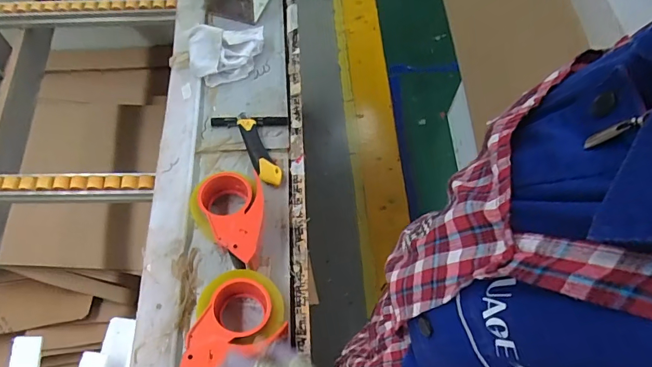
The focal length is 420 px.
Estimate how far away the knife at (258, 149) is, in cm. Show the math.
Edge pixels: (241, 117), (277, 187)
True size across the line of sight ≈ 13.1 cm
Size in the image = √((277 - 241)² + (187 - 117)²) = 79 px
Distance = focal length · true size / size in the image = 420 · 13.1 / 79 = 69.6 cm
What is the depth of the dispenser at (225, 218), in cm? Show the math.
Edge pixels: (242, 174), (243, 265)
True size across the line of sight ≈ 13.3 cm
Size in the image = √((243 - 242)² + (265 - 174)²) = 91 px
Distance = focal length · true size / size in the image = 420 · 13.3 / 91 = 61.4 cm
